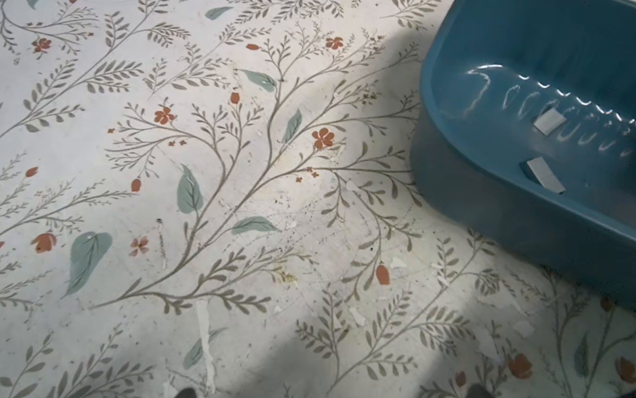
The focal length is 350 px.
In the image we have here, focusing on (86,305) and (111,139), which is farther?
(111,139)

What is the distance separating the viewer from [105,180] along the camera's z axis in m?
0.22

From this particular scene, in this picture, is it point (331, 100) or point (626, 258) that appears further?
point (331, 100)

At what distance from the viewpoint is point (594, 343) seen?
18.1 cm

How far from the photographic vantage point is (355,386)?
168 mm

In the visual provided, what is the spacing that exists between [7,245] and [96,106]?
95 millimetres

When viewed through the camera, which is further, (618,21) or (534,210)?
(618,21)

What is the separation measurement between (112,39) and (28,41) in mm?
57

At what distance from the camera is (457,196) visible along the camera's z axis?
181mm

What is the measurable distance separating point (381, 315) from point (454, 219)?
68 millimetres

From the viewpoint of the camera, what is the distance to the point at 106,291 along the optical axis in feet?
0.61

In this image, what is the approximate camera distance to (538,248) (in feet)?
0.59

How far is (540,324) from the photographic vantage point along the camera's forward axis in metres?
0.18

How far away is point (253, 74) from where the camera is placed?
263 mm

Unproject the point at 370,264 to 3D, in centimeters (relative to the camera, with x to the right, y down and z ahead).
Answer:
(3.0, 3.4, 19.8)

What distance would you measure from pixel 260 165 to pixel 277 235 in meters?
0.05

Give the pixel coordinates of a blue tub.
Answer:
[507, 27]

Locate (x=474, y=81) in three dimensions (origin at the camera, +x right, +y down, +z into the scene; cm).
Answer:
(11.7, -8.2, 26.1)

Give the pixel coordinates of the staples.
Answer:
(545, 176)
